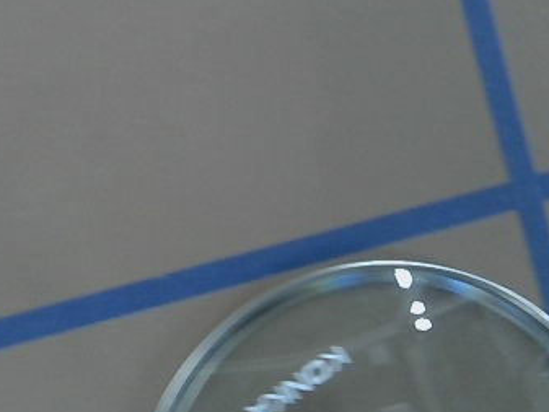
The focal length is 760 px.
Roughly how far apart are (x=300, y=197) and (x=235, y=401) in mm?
71

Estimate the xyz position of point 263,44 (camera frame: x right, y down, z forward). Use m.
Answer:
(-0.004, -0.053, 0.250)

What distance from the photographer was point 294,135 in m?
0.252

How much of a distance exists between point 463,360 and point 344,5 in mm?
127

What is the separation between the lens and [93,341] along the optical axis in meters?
0.245

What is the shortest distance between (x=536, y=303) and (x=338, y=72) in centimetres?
10.4

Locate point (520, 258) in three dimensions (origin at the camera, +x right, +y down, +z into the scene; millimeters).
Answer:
(83, 18, 262)

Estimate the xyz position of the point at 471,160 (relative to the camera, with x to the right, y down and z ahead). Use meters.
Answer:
(0.067, -0.015, 0.259)

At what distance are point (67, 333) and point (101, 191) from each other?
0.155 ft

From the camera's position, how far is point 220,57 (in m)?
0.248

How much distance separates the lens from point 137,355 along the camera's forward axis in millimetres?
247

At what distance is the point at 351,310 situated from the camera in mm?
257

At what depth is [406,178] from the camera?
0.842 ft

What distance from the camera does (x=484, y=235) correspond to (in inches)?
10.25

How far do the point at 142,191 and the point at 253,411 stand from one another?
82 millimetres

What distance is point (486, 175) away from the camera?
0.853 ft

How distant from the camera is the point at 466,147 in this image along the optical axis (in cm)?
25.9

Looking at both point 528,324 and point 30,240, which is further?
point 528,324
